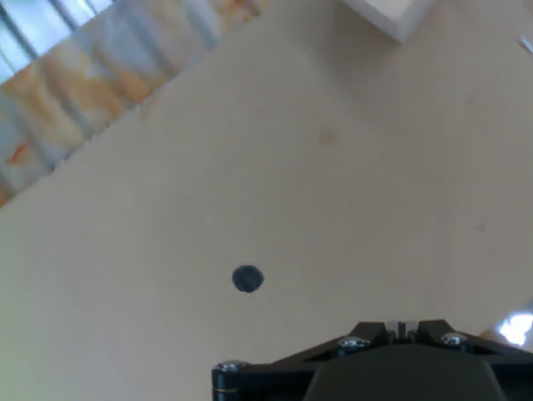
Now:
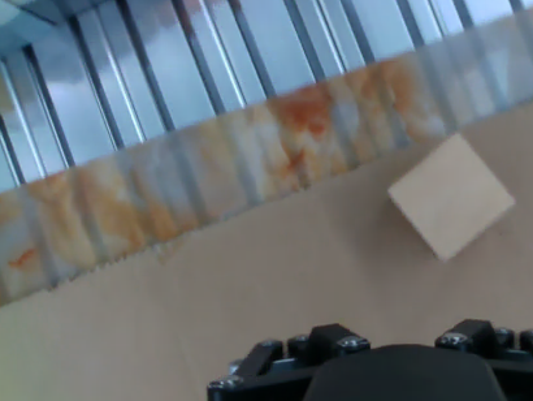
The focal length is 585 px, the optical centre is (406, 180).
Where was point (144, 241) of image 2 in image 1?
[123, 107]
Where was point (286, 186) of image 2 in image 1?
[238, 20]
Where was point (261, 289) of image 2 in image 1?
[243, 122]
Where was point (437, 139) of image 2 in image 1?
out of view
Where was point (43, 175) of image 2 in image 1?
[12, 73]
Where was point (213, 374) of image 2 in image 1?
[221, 211]
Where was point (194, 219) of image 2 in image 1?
[161, 74]
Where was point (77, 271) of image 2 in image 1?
[69, 151]
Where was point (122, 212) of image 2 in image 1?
[95, 87]
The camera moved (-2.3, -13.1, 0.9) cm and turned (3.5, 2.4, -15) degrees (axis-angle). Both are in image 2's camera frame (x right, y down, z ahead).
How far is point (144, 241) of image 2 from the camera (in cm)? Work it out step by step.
Match in image 1: (123, 107)
Lens distortion: small
With the camera's turn undone = (123, 107) rotated by (-3.5, -2.4, 15) degrees = (120, 67)
Shift in y = 67 - 241 = -174 px
Pixels from centre = 67 - 180 = -113 px
Depth = (focal length * move down - pixels from centre * move ahead) / shift = (585 * (-13.1) - (-113) * 0.9) / (-174) = (-7663.5 - (-101.7)) / (-174) = -7561.8 / (-174) = 43.5 cm
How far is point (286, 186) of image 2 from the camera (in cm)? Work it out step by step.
Match in image 1: (238, 20)
Lens distortion: small
With the camera's turn undone = (238, 20) rotated by (-3.5, -2.4, 15) degrees = (257, 15)
Shift in y = 15 - 186 = -171 px
Pixels from centre = 15 - 180 = -165 px
Depth = (focal length * move down - pixels from centre * move ahead) / shift = (585 * (-13.1) - (-165) * 0.9) / (-171) = (-7663.5 - (-148.5)) / (-171) = -7515 / (-171) = 43.9 cm
